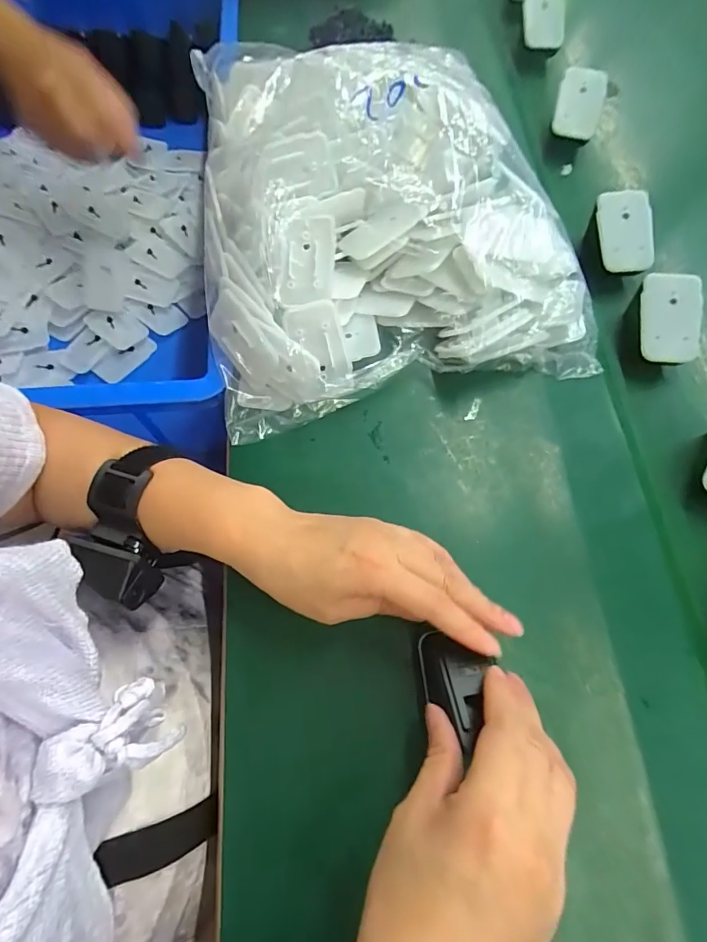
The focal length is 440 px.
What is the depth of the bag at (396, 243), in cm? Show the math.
Endpoints: (203, 261), (579, 261)
Real size ≈ 28.9 cm
Size in the image = 579 − 203 = 376 px
Distance from the camera = focal length × real size ÷ size in the image = 440 × 28.9 ÷ 376 = 33.8 cm
